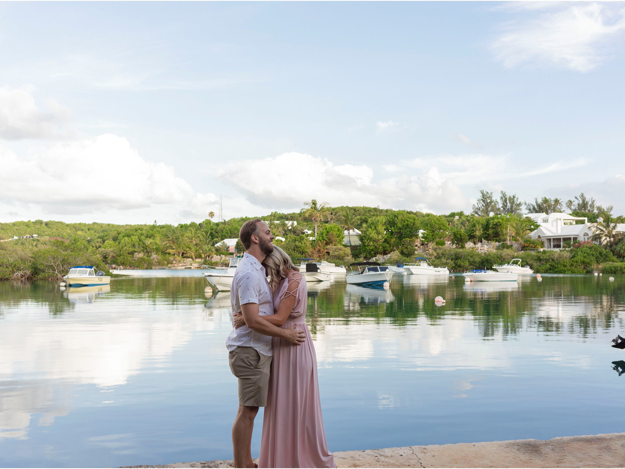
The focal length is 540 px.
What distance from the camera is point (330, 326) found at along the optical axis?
14981mm

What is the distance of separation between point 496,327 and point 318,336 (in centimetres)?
521

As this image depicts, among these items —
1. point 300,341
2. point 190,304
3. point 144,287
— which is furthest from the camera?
point 144,287

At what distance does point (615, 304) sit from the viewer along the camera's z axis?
21.4 metres

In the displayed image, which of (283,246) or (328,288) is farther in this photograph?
(283,246)

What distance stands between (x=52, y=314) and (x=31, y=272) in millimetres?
29835

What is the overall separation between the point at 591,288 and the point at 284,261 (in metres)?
32.4

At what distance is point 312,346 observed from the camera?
12.5 ft

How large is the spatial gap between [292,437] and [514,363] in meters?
7.18

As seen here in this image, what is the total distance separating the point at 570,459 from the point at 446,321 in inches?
471

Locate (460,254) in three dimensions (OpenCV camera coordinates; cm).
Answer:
(1732, 239, 6392)

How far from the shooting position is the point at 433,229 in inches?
2866

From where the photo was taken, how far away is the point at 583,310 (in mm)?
18977

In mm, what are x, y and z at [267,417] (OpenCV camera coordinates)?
(-328, 1339, 3945)

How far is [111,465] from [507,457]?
141 inches

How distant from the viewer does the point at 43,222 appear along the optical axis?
77.5 meters

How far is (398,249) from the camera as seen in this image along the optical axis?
73047 mm

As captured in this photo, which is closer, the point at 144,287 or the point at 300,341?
the point at 300,341

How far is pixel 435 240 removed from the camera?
72.7 meters

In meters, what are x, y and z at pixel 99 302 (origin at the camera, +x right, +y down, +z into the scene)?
(-9.17, 2.92, 22.92)

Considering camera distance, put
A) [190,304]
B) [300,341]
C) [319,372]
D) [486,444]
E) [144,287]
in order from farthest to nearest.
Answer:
[144,287] > [190,304] > [319,372] > [486,444] > [300,341]

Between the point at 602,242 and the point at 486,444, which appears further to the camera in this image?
the point at 602,242

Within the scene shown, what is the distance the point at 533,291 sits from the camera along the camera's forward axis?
2938 centimetres
